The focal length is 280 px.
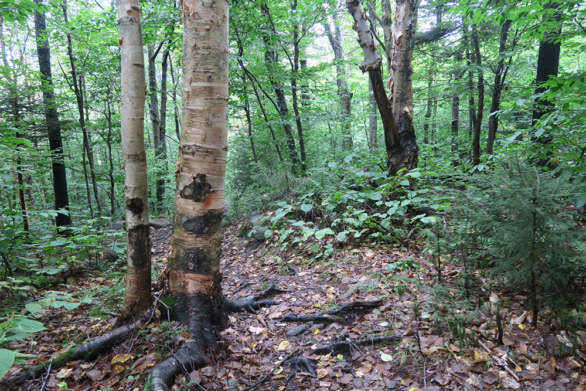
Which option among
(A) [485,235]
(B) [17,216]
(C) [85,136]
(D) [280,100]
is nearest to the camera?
(A) [485,235]

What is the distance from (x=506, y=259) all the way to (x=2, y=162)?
22.6 ft

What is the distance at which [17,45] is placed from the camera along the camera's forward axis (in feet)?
50.7

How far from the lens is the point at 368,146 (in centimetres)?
1434

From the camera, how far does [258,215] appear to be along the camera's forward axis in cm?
729

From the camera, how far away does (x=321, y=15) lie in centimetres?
855

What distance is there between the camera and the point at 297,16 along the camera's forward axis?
7758mm

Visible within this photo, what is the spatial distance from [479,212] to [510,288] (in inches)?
35.7

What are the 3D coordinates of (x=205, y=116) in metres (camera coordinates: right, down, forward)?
(-0.77, -0.69, 2.45)

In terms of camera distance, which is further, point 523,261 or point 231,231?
point 231,231

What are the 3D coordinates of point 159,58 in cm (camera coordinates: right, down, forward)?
(-1087, -1113, 2267)

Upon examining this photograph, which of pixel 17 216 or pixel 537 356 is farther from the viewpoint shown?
pixel 17 216

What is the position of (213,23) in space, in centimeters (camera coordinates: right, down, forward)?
(-70, -150, 243)

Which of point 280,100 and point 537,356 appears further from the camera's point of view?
point 280,100

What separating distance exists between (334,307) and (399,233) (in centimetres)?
194

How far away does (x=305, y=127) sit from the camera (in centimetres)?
1059

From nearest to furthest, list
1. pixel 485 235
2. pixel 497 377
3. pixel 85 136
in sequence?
pixel 497 377 → pixel 485 235 → pixel 85 136

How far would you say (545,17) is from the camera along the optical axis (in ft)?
12.0

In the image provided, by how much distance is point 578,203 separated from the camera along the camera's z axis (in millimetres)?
2482

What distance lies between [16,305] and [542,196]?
224 inches

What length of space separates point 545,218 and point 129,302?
12.6 ft

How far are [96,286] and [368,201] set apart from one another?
495 centimetres

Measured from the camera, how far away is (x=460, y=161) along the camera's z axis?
8.19m
